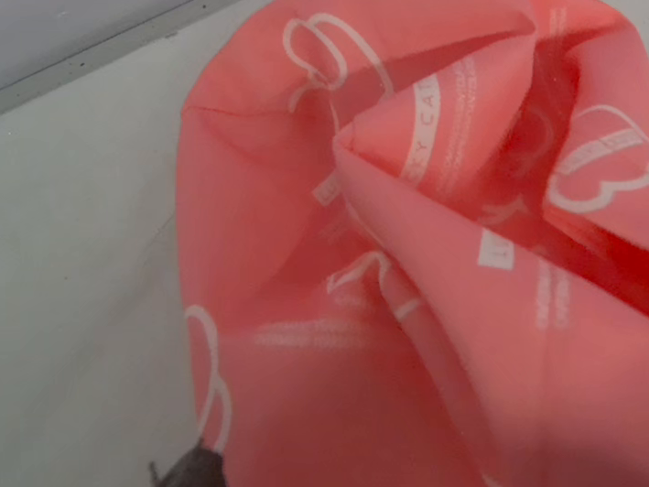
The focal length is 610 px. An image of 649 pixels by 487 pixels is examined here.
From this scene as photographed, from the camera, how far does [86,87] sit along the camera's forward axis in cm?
25.3

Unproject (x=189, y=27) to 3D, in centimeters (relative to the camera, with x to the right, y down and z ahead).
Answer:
(-5.2, -8.2, 25.2)

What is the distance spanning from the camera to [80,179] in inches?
9.44

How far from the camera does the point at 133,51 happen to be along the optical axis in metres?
0.254

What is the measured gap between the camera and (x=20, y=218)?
241 mm

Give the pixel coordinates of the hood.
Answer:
(437, 164)

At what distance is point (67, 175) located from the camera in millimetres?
242

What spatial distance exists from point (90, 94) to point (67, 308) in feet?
0.254

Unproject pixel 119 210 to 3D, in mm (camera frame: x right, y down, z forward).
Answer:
(-68, -13, 232)

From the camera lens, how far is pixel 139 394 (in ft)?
0.685

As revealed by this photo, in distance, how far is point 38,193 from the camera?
0.795 ft

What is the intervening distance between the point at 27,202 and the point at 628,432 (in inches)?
8.52

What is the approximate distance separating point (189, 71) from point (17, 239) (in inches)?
3.07

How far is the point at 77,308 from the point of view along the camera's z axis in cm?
22.4

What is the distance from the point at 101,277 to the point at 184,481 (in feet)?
0.461
